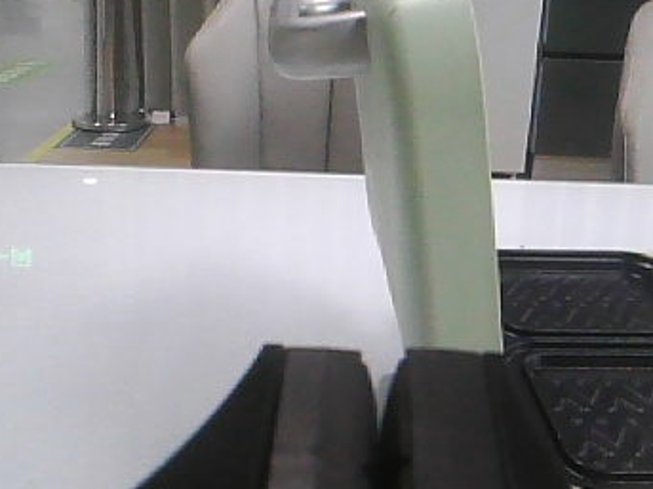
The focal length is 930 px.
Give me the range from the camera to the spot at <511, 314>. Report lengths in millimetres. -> 512
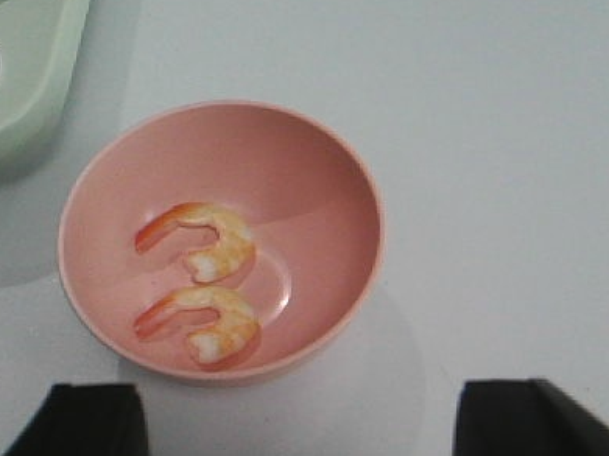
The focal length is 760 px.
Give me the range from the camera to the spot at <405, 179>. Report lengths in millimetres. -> 402
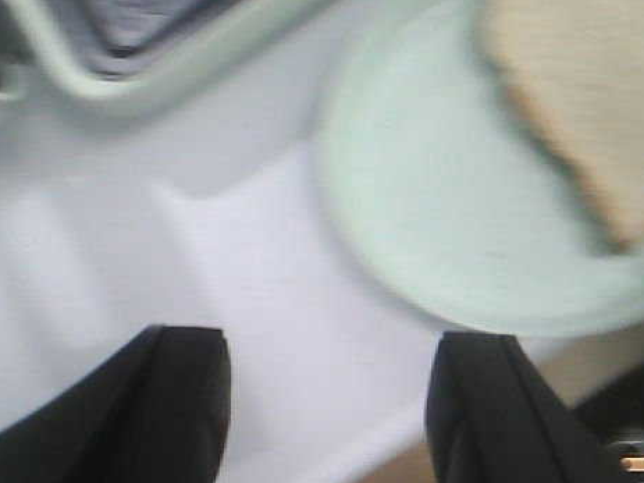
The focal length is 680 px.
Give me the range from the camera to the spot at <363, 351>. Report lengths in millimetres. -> 307
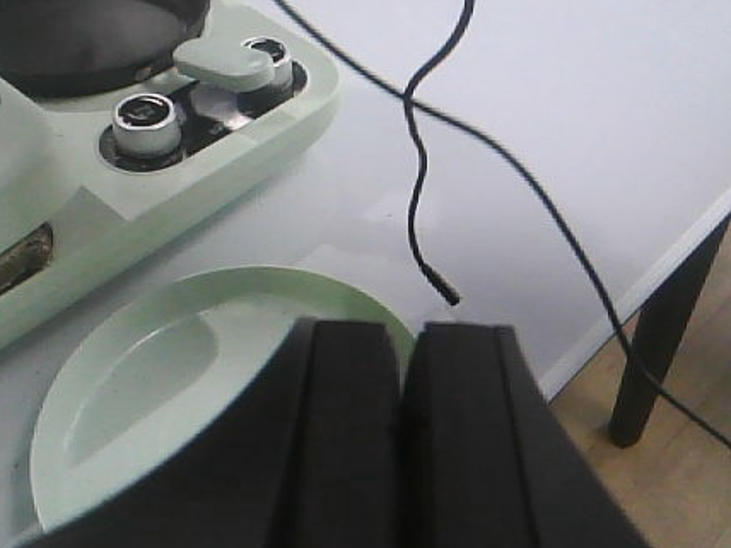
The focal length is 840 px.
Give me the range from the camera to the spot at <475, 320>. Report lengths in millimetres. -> 472
